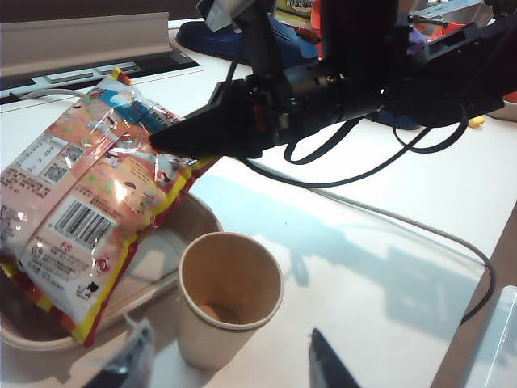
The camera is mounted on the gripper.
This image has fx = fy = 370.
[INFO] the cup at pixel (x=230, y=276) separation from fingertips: 0.213 m.
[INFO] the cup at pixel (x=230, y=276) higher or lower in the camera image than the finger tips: Higher.
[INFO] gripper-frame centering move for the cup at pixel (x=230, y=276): 0.021 m to the left / 0.128 m down.
